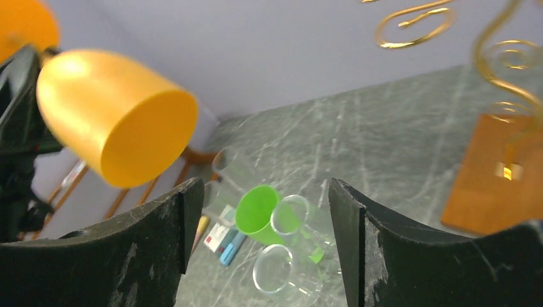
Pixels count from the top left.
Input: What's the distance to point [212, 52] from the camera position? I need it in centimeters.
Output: 79.0 cm.
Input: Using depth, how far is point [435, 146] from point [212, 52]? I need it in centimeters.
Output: Roughly 61.6 cm in a straight line.
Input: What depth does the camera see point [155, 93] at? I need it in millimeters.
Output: I'd say 167 mm.
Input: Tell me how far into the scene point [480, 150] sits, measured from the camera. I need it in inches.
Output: Point [480, 150] sits about 17.3 in away.
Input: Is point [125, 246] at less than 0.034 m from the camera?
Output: No
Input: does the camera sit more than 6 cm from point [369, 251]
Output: Yes
